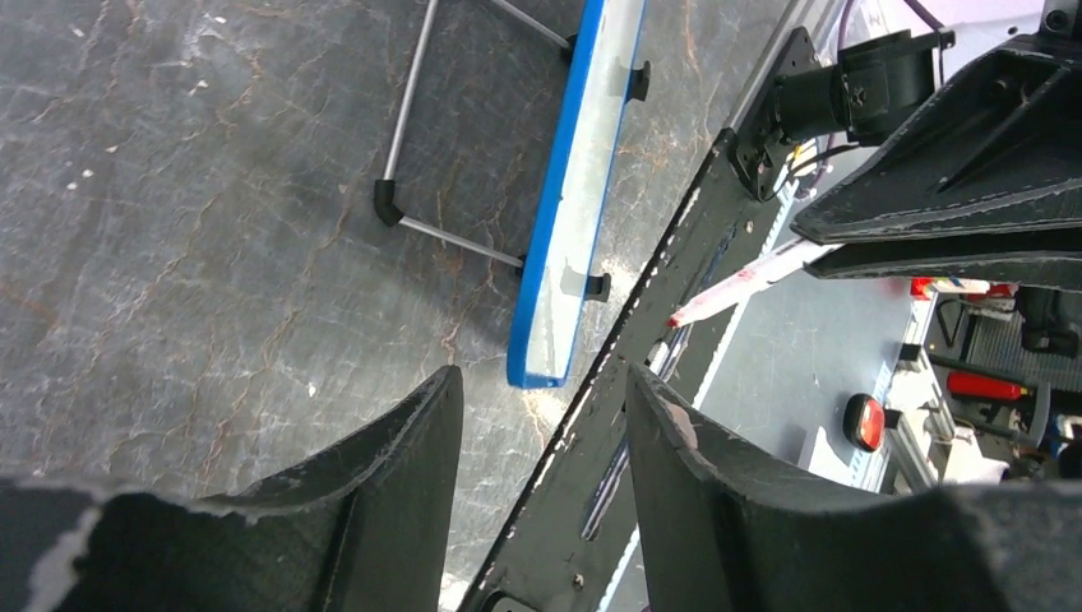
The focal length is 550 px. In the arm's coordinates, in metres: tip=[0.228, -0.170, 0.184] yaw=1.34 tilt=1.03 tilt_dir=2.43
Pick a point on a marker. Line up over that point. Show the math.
Marker: pixel (786, 260)
Going straight down, the gripper lands at: (505, 369)
Error right in the picture ≈ 0.079 m
Error up in the picture ≈ 0.032 m
Picture right, in the arm's axes = (cos(yaw), sin(yaw)) = (cos(1.34), sin(1.34)) = (0.229, 0.973)
Picture up, in the arm's axes = (-sin(yaw), cos(yaw)) = (-0.973, 0.229)
Move = error right · picture right + error up · picture up = 0.079 · (0.229, 0.973) + 0.032 · (-0.973, 0.229) = (-0.013, 0.084) m
Target = tip + move = (0.228, -0.170) + (-0.013, 0.084) = (0.215, -0.086) m
Length of the move = √((-0.013)² + 0.084²) = 0.085 m
Lined up before the move (within 0.02 m)? 0.085 ≥ 0.02, so no
